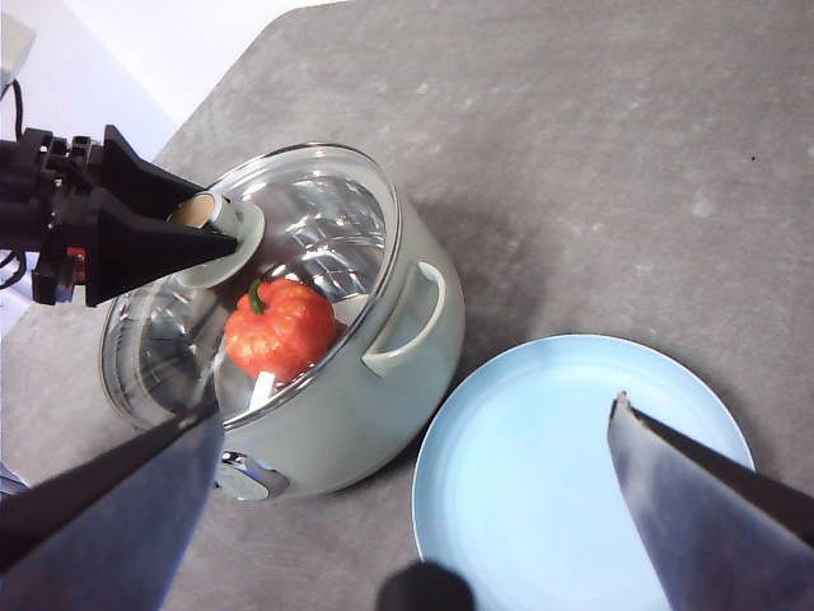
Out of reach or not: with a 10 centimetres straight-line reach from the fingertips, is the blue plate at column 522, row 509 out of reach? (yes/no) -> no
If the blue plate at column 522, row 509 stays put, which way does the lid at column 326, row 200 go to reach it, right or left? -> right
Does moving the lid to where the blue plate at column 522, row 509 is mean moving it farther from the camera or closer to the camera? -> closer
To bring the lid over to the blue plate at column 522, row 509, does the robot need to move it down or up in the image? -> down
